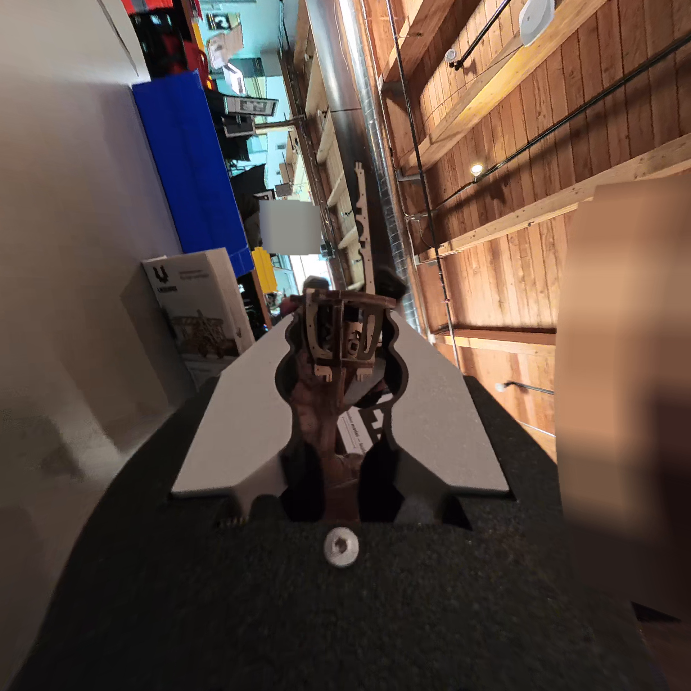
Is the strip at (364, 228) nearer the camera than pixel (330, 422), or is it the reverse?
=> strip at (364, 228)
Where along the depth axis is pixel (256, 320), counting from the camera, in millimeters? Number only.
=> 1926
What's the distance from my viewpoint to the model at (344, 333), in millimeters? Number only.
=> 135
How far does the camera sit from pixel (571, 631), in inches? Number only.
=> 1.6
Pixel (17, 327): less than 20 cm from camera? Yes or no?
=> yes
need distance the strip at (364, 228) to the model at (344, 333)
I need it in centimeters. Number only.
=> 6.2
